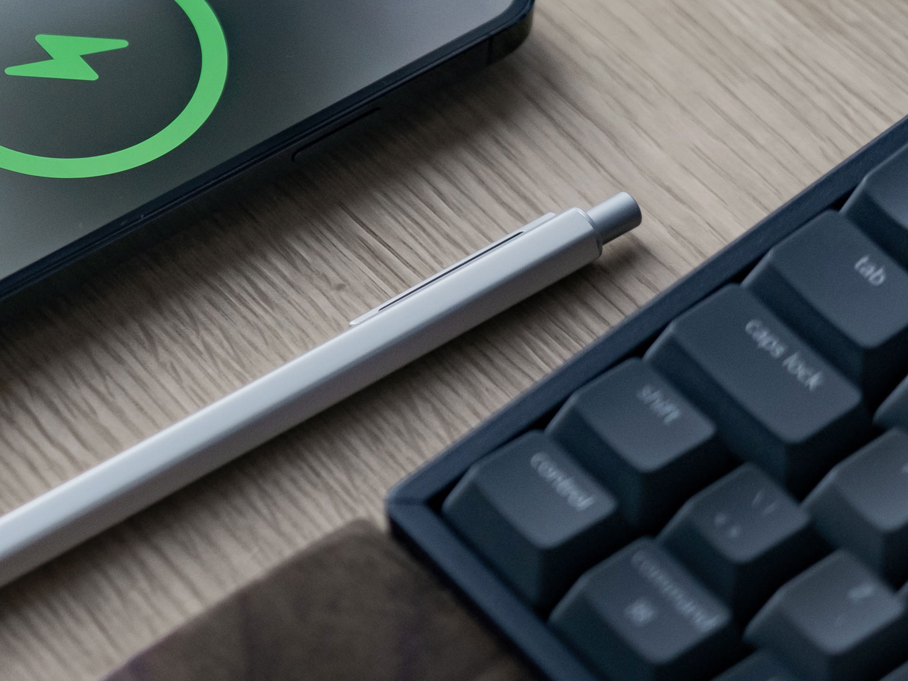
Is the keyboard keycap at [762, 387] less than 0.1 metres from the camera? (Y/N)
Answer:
N
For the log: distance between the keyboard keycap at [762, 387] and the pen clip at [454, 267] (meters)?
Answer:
0.056 metres
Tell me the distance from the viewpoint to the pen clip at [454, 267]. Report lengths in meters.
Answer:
0.331 metres
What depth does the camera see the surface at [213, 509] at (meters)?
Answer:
0.314 metres
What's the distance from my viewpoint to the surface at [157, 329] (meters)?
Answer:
0.331 metres
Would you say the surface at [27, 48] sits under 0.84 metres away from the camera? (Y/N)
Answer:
Y
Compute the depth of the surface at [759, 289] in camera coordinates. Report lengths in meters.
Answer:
0.302 metres
